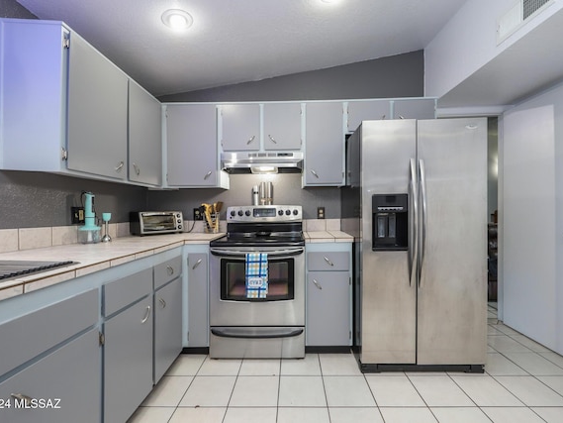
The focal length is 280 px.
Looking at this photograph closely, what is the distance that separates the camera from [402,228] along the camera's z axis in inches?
78.8

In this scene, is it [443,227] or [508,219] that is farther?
[508,219]

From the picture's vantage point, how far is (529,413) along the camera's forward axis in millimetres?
1542

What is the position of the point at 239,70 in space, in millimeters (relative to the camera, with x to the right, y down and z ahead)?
(-391, -1339, 2639)

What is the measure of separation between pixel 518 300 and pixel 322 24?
2.99 metres

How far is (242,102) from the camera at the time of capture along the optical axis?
2614 millimetres

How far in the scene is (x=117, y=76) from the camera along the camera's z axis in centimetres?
189

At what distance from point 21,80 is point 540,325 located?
13.1 feet

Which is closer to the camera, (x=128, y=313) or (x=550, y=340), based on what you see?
(x=128, y=313)

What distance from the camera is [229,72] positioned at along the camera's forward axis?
8.70ft

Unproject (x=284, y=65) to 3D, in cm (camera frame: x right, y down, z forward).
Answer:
(3, -141, 268)

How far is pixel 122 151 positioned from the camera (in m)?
1.99

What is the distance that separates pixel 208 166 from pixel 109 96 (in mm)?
960

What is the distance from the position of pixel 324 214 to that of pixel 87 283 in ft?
7.05

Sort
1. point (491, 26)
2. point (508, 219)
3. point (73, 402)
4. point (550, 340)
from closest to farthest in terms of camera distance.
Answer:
1. point (73, 402)
2. point (491, 26)
3. point (550, 340)
4. point (508, 219)

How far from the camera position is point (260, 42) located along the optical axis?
224cm

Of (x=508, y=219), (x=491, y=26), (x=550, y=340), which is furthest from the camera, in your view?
(x=508, y=219)

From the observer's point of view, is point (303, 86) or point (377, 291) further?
point (303, 86)

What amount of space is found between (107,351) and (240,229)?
4.72 ft

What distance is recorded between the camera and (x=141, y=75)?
255 centimetres

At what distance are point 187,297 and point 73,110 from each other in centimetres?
147

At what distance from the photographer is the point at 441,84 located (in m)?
2.44

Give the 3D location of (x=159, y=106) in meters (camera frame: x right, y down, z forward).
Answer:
(-1.11, -0.96, 2.56)
